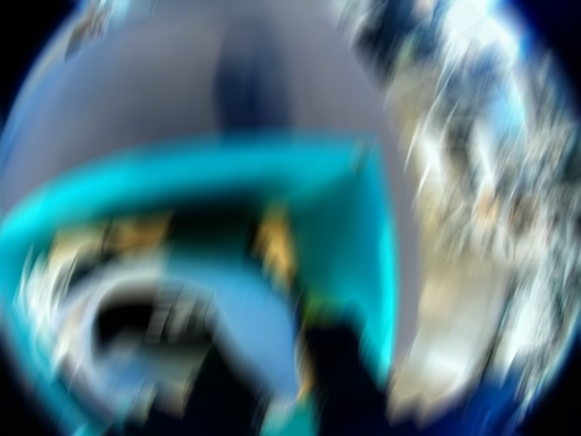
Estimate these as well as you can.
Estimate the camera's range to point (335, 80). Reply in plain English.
The depth is 24.7 cm.
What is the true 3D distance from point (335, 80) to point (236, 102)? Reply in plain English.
roughly 17.2 cm
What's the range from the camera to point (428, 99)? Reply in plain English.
It's roughly 160.6 cm from the lens.
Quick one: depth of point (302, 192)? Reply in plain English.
Around 12.3 cm.
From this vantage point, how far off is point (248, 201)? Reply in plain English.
The camera is 13.4 cm from point (248, 201).
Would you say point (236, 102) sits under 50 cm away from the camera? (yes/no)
yes
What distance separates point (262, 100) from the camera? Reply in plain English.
About 21.0 cm from the camera.
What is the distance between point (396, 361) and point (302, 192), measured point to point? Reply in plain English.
It's about 38.3 cm.
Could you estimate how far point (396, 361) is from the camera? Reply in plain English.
Depth: 26.0 cm.
